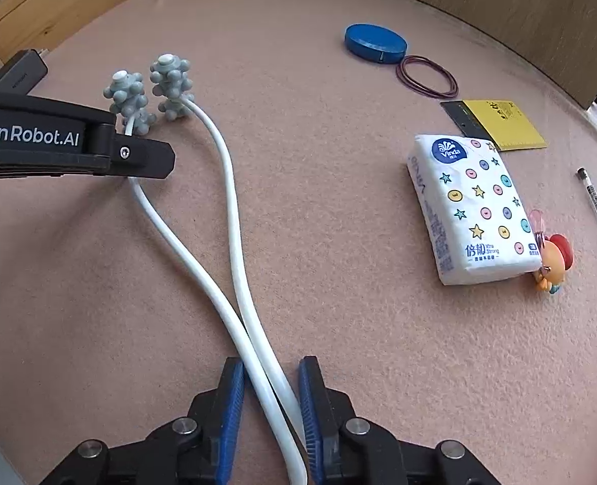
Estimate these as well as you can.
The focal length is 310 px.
Prompt: Tell me the distance from the viewpoint to pixel [319, 353]. No need to be exact.
Response: 12cm.

Prompt: Camera-to-pixel [369, 58] range? No need to be exact.
Response: 21cm.

Prompt: Looking at this photo, is pixel [97, 73] farther from the camera than pixel [49, 355]? Yes or no?
Response: Yes.

Prompt: Say the depth of pixel [200, 70]. No need to be exact.
Response: 20cm.

Prompt: Range to pixel [357, 36]? No need to be exact.
Response: 20cm.

Prompt: Find the depth of pixel [473, 352]. No need to be exact.
Response: 13cm.

